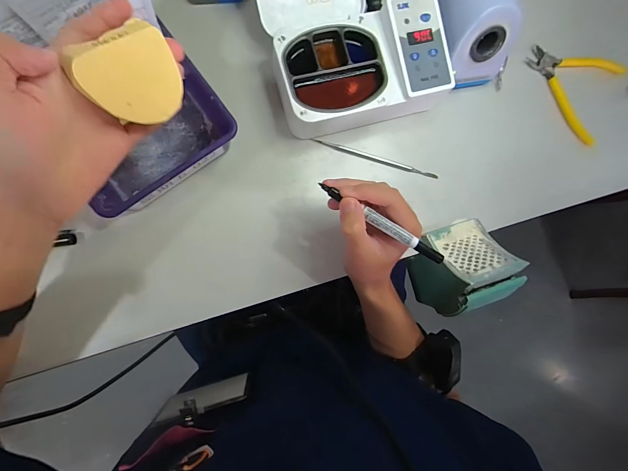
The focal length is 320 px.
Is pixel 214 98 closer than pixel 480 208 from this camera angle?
Yes

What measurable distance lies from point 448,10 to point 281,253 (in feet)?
1.137

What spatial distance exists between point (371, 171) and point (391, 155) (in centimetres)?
3.8

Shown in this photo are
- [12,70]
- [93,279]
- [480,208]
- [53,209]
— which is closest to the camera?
[12,70]

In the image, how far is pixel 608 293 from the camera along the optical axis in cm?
134.3

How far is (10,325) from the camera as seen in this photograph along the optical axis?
0.250m

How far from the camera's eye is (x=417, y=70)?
35.6 cm

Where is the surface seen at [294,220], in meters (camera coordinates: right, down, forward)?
(-0.023, -0.017, 0.379)

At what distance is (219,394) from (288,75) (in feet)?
1.185

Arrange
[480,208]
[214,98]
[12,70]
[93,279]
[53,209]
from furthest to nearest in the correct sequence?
[480,208]
[93,279]
[214,98]
[53,209]
[12,70]

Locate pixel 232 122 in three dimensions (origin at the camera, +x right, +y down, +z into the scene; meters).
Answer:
(-0.081, -0.112, 0.316)

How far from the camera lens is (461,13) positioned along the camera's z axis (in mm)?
359

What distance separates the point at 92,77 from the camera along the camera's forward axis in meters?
0.211

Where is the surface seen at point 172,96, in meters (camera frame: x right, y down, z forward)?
(-0.109, -0.108, 0.246)

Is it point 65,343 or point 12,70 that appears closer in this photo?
point 12,70

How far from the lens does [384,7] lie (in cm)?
35.2

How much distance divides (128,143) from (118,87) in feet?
0.164

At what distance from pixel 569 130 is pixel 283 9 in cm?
45.3

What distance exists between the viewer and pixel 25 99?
0.622 ft

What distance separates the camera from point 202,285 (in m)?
0.377

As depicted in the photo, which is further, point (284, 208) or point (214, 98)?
point (284, 208)

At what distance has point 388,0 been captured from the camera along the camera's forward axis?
13.63 inches

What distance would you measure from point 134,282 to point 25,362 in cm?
12.6
